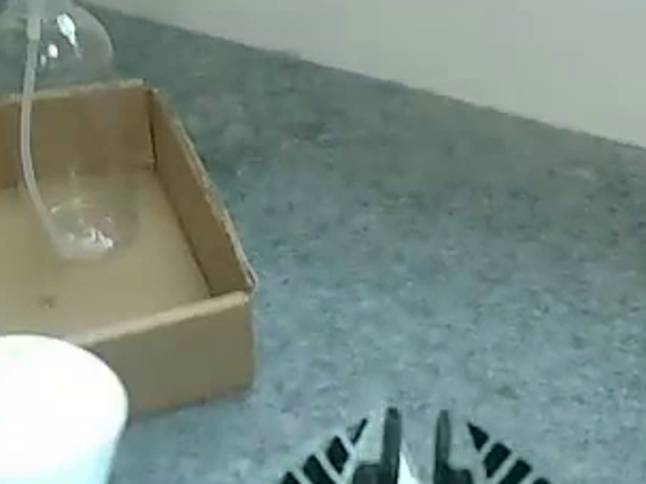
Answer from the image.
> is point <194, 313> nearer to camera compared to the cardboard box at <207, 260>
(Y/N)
Y
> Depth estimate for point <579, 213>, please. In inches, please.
16.6 in
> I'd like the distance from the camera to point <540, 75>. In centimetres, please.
46.8 cm
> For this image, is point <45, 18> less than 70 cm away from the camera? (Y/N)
Y
